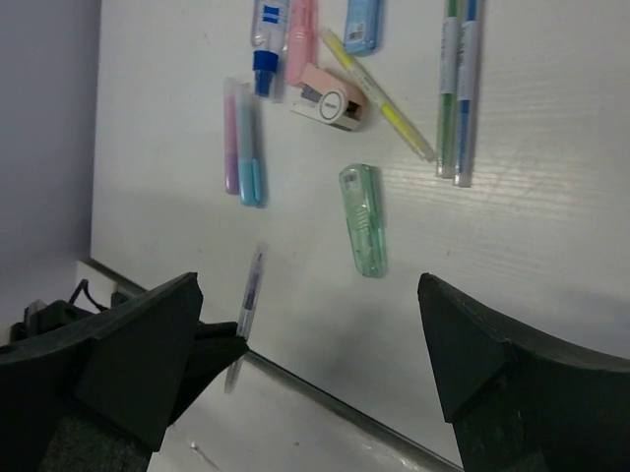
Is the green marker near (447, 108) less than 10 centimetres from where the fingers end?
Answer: no
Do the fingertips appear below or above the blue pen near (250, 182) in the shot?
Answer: below
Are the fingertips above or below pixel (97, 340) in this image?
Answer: above
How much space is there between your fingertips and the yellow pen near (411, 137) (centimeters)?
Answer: 16 centimetres
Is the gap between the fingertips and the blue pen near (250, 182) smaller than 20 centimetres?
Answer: no
